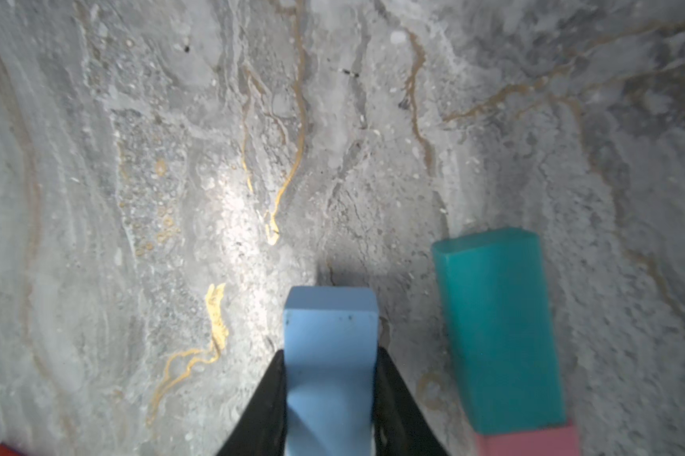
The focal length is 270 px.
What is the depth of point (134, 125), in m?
0.102
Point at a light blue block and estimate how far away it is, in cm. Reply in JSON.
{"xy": [330, 318], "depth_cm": 7.6}
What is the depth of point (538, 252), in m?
0.082
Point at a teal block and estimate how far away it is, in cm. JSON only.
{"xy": [498, 331], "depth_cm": 8.4}
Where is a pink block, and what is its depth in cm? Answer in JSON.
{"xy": [527, 437], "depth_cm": 8.8}
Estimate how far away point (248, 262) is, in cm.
10.5
